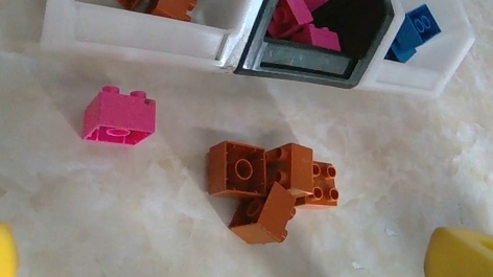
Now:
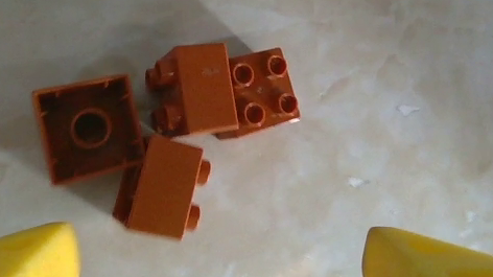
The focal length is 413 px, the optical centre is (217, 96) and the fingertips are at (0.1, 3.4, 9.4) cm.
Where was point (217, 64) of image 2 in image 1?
[308, 158]
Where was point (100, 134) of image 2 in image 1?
[247, 173]
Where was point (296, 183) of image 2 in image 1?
[323, 251]
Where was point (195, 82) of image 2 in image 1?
[298, 163]
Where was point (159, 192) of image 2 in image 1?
[273, 211]
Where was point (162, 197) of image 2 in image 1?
[274, 216]
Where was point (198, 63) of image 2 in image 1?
[300, 154]
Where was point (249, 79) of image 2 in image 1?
[317, 173]
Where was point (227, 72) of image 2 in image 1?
[311, 164]
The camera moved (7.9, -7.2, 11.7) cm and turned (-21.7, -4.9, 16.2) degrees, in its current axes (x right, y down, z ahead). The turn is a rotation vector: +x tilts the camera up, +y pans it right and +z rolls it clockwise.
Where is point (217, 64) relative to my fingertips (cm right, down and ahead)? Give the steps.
Same point in image 1: (308, 158)
Lens distortion: small
Corrected for the turn = (308, 158) rotated by (21.7, 4.9, -16.2) degrees = (341, -34)
Shift in x = 341 - 217 = 124 px
Pixels from centre = 341 - 217 = 124 px
Depth = (focal length × move right - pixels from centre × move ahead) / shift = (413 × 7.9 - 124 × 11.7) / 124 = (3262.7 - 1450.8) / 124 = 1811.9 / 124 = 14.6 cm
Right of the camera = (x - centre x) × depth / focal length = (217 - 217) × 14.6 / 413 = 0.0 cm
Down from the camera = (y - centre y) × depth / focal length = (64 - 96) × 14.6 / 413 = -1.1 cm
From the fingertips = (right, down, depth) - fingertips = (0.0, -1.1, 14.6) - (0.1, 3.4, 9.4) = (-0.1, -4.5, 5.2) cm
Between the fingers? no
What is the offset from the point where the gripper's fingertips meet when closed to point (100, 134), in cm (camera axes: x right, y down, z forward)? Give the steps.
Same point in image 1: (247, 173)
Lens distortion: small
Corrected for the turn = (247, 173) rotated by (21.7, 4.9, -16.2) degrees = (281, 0)
Shift in x = 281 - 100 = 181 px
Pixels from centre = 281 - 217 = 64 px
Depth = (focal length × move right - pixels from centre × move ahead) / shift = (413 × 7.9 - 64 × 11.7) / 181 = (3262.7 - 748.8) / 181 = 2513.9 / 181 = 13.9 cm
Right of the camera = (x - centre x) × depth / focal length = (100 - 217) × 13.9 / 413 = -3.9 cm
Down from the camera = (y - centre y) × depth / focal length = (134 - 96) × 13.9 / 413 = 1.3 cm
From the fingertips = (right, down, depth) - fingertips = (-3.9, 1.3, 13.9) - (0.1, 3.4, 9.4) = (-4.0, -2.1, 4.5) cm
Between the fingers? no
